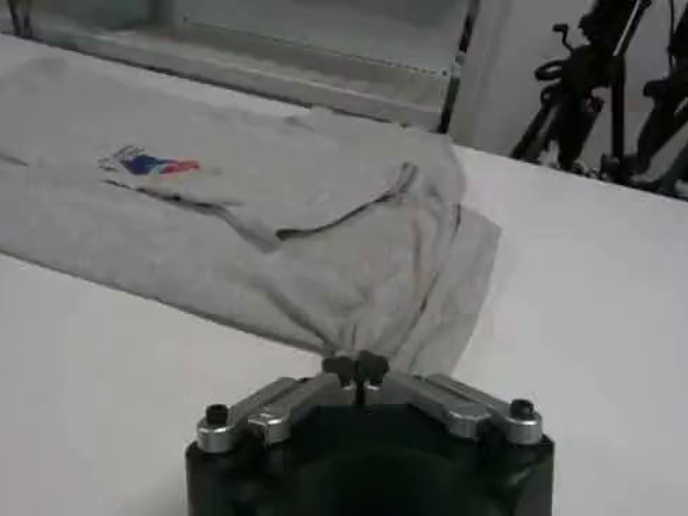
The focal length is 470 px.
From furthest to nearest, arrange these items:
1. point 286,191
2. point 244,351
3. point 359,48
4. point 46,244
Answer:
1. point 359,48
2. point 286,191
3. point 46,244
4. point 244,351

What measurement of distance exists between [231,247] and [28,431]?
0.500 ft

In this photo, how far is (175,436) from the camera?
187 millimetres

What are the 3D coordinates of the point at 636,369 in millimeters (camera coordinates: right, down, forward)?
(164, 62, 257)

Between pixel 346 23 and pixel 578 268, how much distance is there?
3.666ft

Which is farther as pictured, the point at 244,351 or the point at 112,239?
the point at 112,239

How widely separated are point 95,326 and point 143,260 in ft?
0.195

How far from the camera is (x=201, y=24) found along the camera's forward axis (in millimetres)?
1386

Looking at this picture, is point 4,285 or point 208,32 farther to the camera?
point 208,32

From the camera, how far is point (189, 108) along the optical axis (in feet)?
1.751

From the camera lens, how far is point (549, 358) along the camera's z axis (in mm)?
257

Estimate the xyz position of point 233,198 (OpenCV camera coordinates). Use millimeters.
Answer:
(-85, -45, 356)

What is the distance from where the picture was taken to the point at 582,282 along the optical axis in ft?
1.082

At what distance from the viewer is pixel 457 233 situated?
353 millimetres

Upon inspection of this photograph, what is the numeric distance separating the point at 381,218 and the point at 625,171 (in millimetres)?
835

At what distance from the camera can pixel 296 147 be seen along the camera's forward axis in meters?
0.473

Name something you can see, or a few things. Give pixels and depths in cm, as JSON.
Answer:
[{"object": "cloth", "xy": [240, 211], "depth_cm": 33.6}]

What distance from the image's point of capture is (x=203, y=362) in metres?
0.222
